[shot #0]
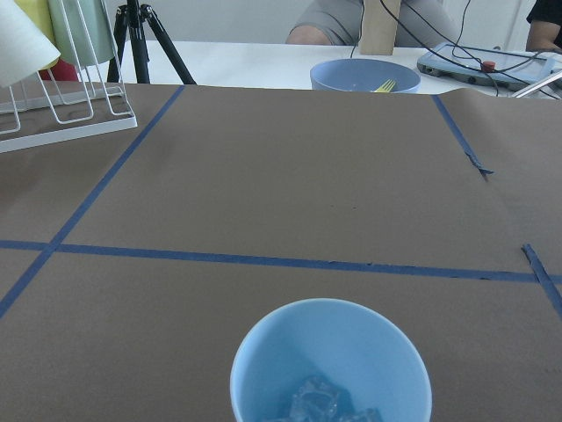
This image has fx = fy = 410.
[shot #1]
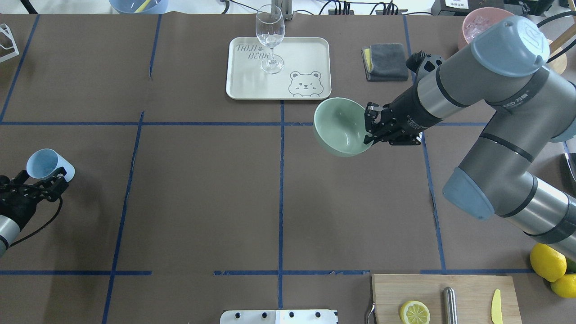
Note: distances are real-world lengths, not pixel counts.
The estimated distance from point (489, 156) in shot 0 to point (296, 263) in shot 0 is 295 millimetres.
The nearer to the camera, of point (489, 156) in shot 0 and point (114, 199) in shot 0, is point (114, 199) in shot 0.
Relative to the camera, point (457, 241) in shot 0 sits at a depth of 356 millimetres.
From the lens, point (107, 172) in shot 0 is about 444 millimetres away.
